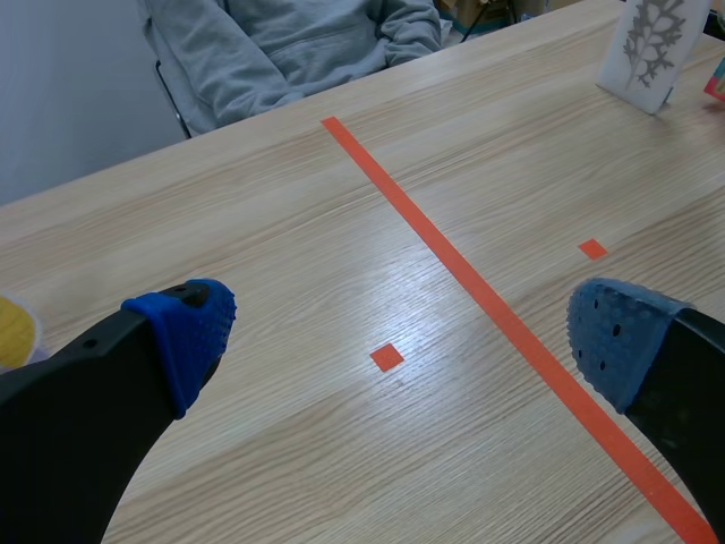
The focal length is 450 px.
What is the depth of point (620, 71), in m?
0.531
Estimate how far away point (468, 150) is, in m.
0.505
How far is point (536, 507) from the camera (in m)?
0.282
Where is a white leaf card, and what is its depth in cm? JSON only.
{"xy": [656, 47], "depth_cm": 48.3}
